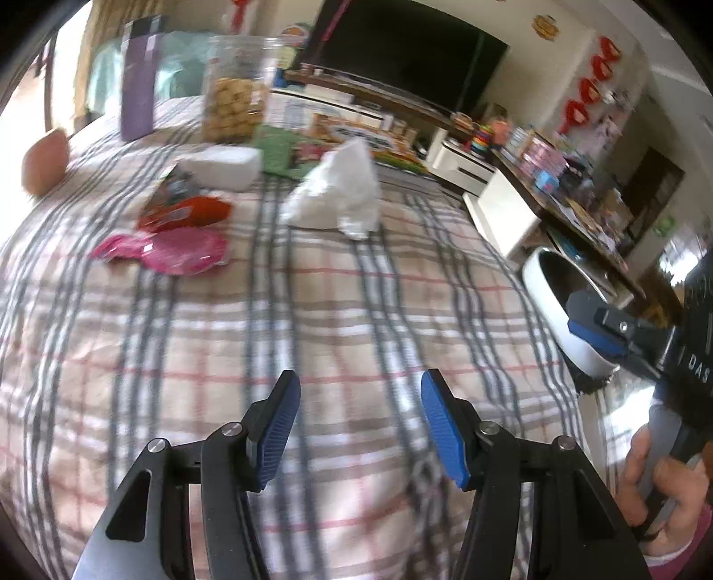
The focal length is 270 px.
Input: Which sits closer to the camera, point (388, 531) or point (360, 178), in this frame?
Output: Point (388, 531)
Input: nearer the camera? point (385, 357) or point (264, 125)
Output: Point (385, 357)
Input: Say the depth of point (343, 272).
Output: Approximately 195 millimeters
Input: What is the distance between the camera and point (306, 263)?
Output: Approximately 190 millimeters
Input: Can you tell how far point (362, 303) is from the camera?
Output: Approximately 184 millimeters
